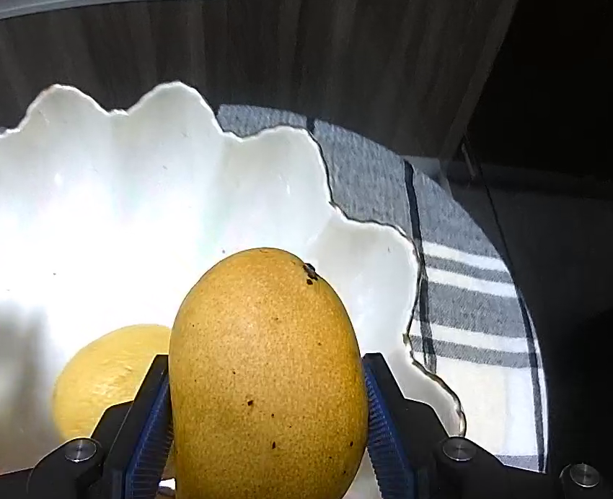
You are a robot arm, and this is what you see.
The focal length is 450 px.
distant one of the spot at (140, 357), the spot at (578, 267): The spot at (578, 267)
the spot at (32, 450) depth (from camera): 15.5cm
farther from viewpoint the spot at (536, 153) vs the spot at (300, 413): The spot at (536, 153)
